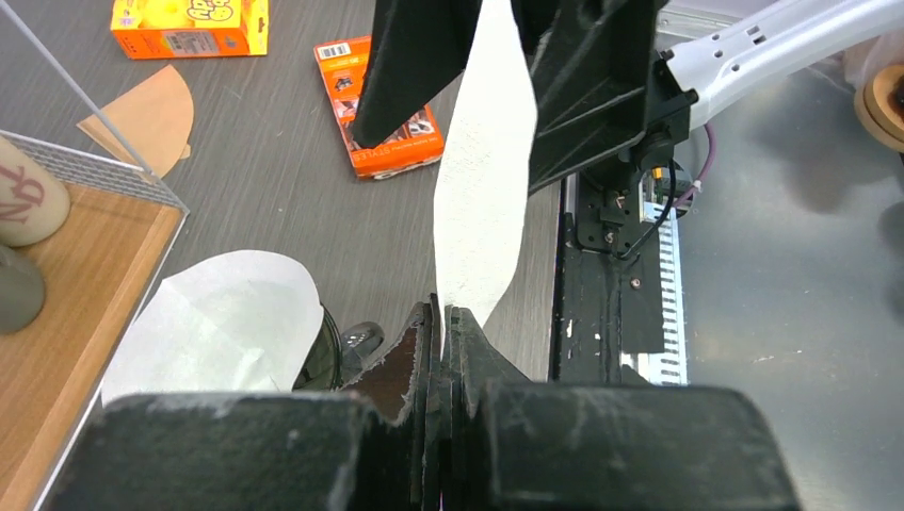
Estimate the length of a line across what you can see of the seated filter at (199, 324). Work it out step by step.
True size ≈ 9.7 cm
Edges: (128, 329), (323, 317)
Size in the image = sqrt((323 - 128)^2 + (329 - 317)^2) = 195 px
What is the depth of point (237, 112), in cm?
51.3
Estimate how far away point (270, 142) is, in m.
0.503
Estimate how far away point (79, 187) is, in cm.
44.5
